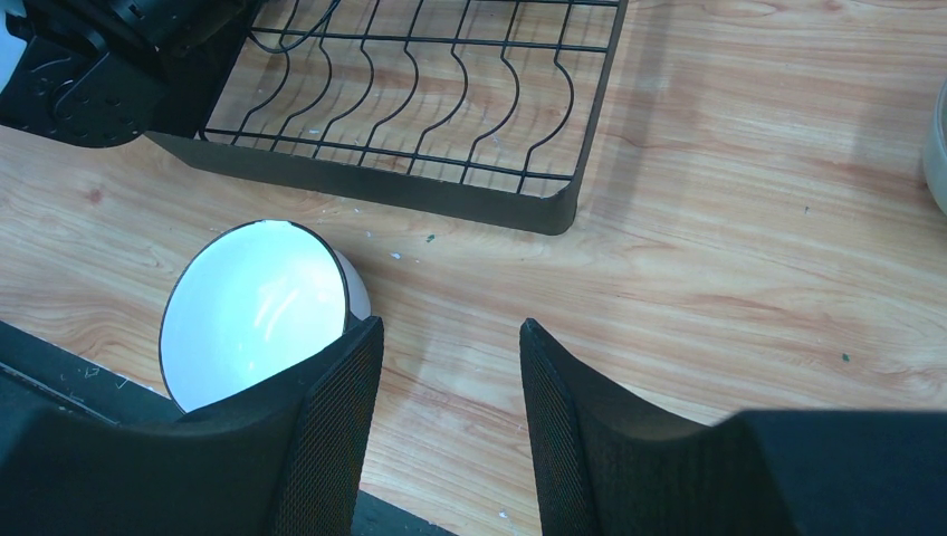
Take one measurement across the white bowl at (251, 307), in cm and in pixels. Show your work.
Physical size ≈ 11.3 cm
Opposite edges: (159, 349), (343, 257)
Size in pixels = √((343 − 159)² + (349 − 257)²) = 206 px
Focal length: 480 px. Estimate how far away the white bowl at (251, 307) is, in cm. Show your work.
Depth = focal length × physical size ÷ size in pixels = 480 × 11.3 ÷ 206 = 26.3 cm
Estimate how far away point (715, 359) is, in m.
0.254
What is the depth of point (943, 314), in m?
0.237
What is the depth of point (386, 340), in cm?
29.8
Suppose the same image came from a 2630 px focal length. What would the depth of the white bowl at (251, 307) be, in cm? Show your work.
Depth = focal length × physical size ÷ size in pixels = 2630 × 11.3 ÷ 206 = 144.3 cm
